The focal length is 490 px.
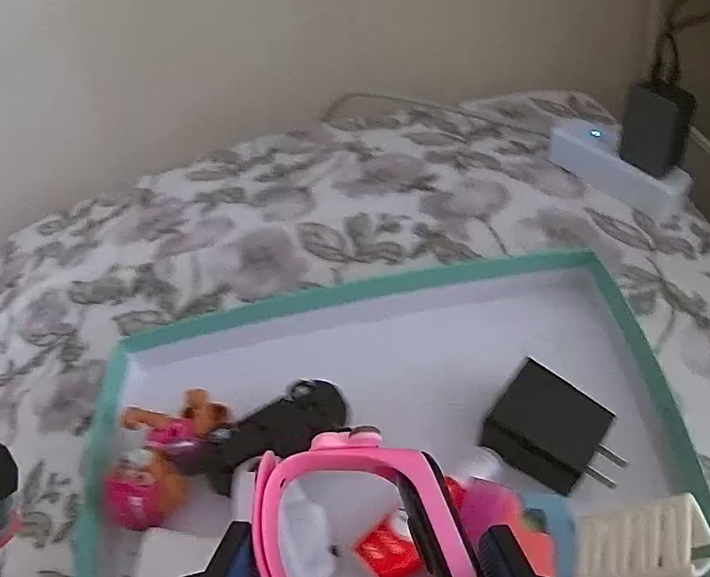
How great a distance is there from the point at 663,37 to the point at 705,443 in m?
0.463

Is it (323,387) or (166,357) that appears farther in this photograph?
(166,357)

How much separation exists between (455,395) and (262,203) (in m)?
0.242

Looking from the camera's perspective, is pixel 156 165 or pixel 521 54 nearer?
pixel 521 54

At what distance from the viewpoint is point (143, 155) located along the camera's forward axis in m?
0.513

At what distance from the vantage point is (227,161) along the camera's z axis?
472mm

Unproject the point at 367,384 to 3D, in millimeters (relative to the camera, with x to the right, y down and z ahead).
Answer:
(6, 51, 253)

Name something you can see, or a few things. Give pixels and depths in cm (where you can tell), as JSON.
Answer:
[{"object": "pink smartwatch", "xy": [356, 536]}, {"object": "black clip", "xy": [278, 433], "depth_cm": 21.4}, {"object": "tray", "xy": [356, 291], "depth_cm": 27.3}, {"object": "white power strip", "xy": [617, 165], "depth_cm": 32.4}, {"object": "black charger", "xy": [546, 425], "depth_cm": 18.9}]

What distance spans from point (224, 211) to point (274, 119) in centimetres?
16.2

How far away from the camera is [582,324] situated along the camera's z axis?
0.840ft

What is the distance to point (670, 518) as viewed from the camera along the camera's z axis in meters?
0.131

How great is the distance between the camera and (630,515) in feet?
0.479

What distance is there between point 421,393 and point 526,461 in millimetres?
68

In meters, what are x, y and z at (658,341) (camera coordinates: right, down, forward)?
(0.175, 0.021, 0.241)

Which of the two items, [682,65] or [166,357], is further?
[682,65]

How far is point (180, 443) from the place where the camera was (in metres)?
0.218

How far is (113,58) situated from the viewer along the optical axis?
441mm

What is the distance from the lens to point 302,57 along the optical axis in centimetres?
47.1
